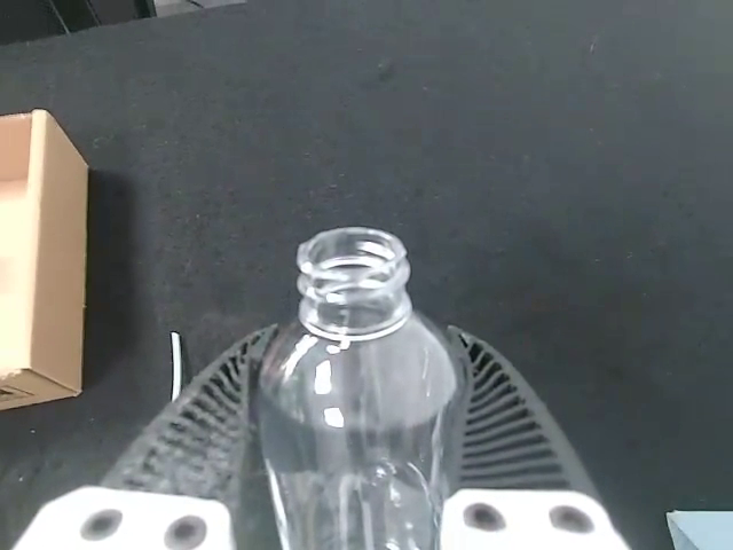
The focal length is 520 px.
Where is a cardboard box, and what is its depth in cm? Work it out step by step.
Pixel: (41, 166)
Edge pixels: (44, 111), (44, 400)
Size in pixels = 400 − 111 = 289 px
Actual size ≈ 16.1 cm
Distance = focal length × actual size ÷ size in pixels = 520 × 16.1 ÷ 289 = 29.0 cm
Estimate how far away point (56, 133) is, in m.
0.307
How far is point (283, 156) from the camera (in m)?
0.346
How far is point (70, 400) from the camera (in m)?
0.278
